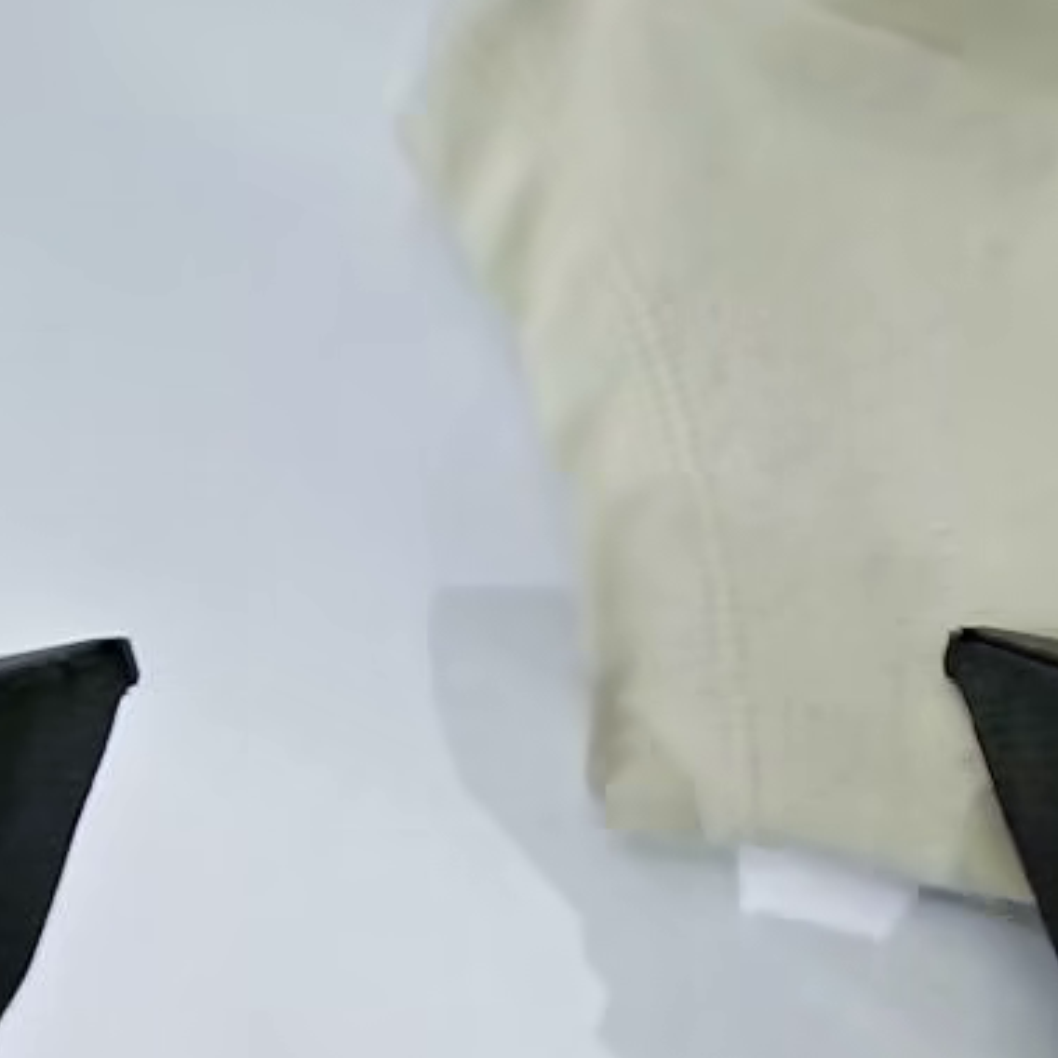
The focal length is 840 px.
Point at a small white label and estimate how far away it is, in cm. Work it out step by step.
Position in the image: (822, 897)
Endpoints: (739, 875), (905, 912)
Size in pixels = √((905 - 739)² + (912 - 875)²) = 170 px
True size ≈ 2.3 cm
Depth = focal length × true size / size in pixels = 840 × 2.3 / 170 = 11.4 cm
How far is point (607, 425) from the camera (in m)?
0.117
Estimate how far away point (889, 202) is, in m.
0.115
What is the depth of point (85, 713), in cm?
9.1
